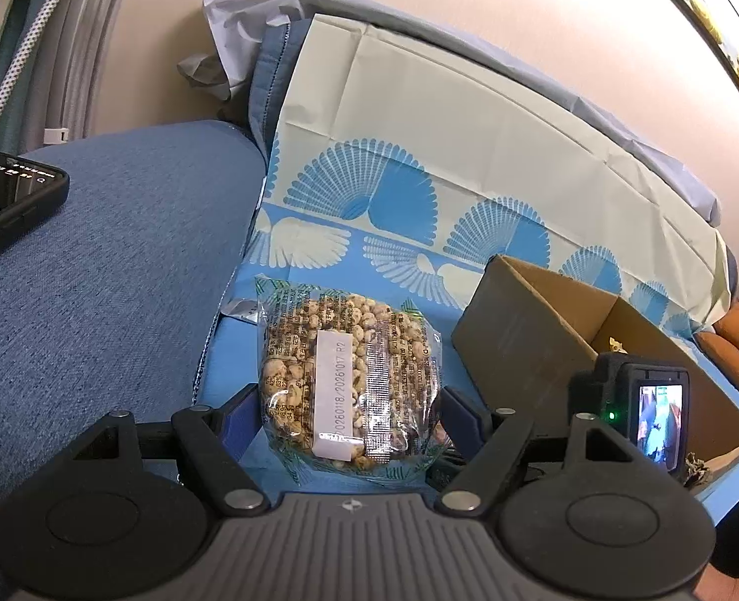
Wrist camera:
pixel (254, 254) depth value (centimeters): 52.5
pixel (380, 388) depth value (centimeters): 14.3
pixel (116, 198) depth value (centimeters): 15.1
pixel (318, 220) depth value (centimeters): 62.8
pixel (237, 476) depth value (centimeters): 6.4
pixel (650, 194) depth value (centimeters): 78.5
